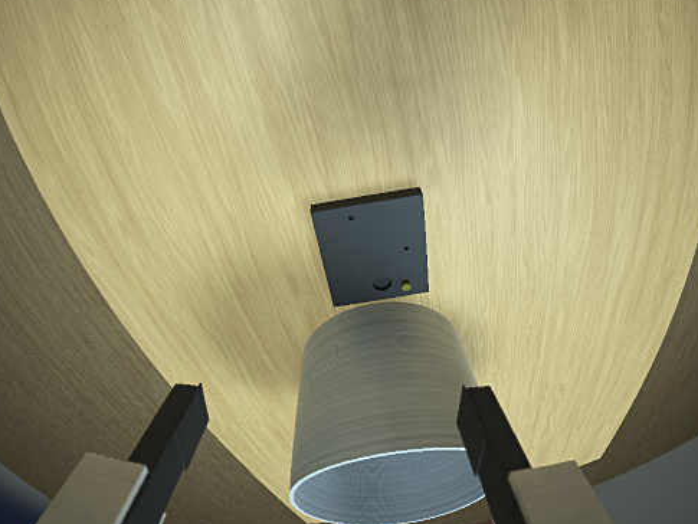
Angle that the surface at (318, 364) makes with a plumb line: 3 deg
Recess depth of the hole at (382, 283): 5 millimeters
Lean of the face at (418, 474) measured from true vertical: 2 deg
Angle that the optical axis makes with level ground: 53 deg
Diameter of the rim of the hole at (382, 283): 17 millimeters
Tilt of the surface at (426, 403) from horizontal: 88 deg
